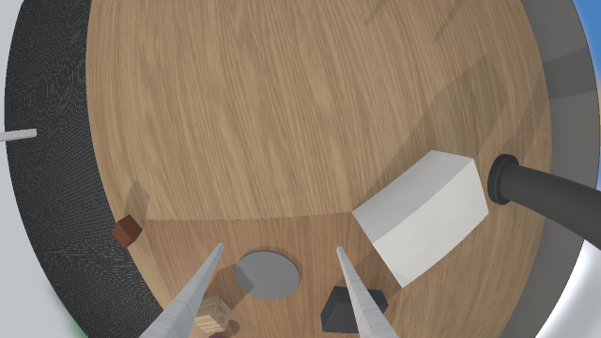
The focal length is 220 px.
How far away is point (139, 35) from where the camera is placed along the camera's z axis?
0.712 ft

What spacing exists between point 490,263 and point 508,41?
45.5 centimetres

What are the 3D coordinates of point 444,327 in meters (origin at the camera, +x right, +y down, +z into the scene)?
(0.344, 0.377, 0.334)

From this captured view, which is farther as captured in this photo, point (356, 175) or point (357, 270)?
point (357, 270)

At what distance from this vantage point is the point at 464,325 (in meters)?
0.34

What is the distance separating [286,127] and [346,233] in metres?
0.16

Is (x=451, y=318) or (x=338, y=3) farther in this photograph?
(x=451, y=318)

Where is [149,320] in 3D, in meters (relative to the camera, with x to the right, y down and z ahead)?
(-1.503, 1.513, 1.401)

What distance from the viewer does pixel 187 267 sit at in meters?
0.28

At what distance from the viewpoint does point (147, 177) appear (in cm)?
25.7

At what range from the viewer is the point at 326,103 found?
0.24m

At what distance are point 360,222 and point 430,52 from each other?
0.823ft

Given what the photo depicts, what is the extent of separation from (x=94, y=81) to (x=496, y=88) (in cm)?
68.2

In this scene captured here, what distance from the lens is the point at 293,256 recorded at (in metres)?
0.28

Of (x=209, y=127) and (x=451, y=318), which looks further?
(x=451, y=318)

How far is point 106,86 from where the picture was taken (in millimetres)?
229

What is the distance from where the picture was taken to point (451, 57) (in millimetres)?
234
